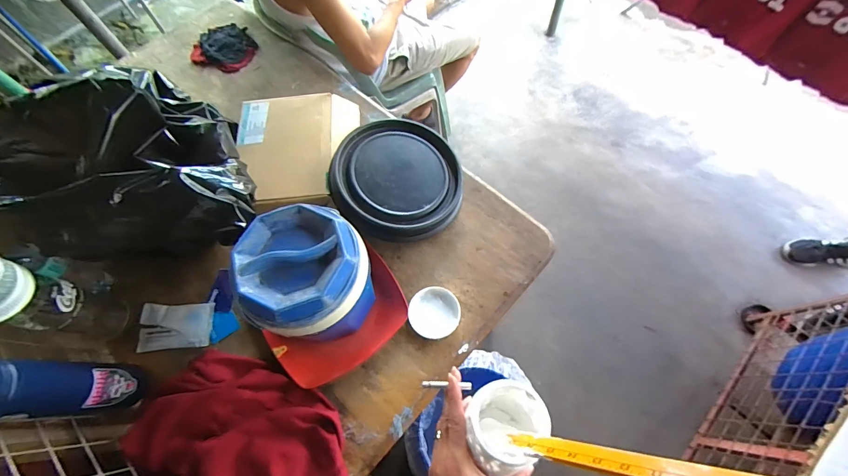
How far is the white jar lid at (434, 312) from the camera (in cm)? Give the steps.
Endpoints: (434, 286), (434, 340)
True size ≈ 9.9 cm
Size in pixels = 340 − 286 = 54 px
Focal length ≈ 370 px
Distance from the camera = focal length × true size / size in pixels = 370 × 9.9 / 54 = 67.8 cm
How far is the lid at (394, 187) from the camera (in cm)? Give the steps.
Endpoints: (326, 180), (462, 180)
True size ≈ 27.4 cm
Size in pixels = 462 − 326 = 136 px
Distance from the camera = focal length × true size / size in pixels = 370 × 27.4 / 136 = 74.5 cm
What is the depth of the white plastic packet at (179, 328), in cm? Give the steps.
Endpoints: (140, 328), (212, 328)
True size ≈ 13.1 cm
Size in pixels = 212 − 140 = 72 px
Distance from the camera = focal length × true size / size in pixels = 370 × 13.1 / 72 = 67.3 cm
